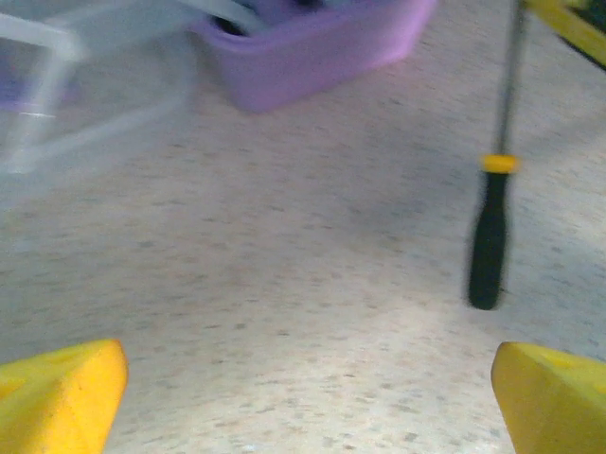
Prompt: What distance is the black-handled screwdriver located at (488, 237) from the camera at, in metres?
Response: Around 0.136 metres.

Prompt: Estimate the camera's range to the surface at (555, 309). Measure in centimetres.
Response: Around 22.4 centimetres.

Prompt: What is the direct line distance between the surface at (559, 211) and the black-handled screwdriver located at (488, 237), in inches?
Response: Around 5.8 inches.

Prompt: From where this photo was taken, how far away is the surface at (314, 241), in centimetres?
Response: Around 22.6 centimetres.

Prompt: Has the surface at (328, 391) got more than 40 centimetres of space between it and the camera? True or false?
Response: False.

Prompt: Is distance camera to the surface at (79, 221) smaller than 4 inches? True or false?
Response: False.

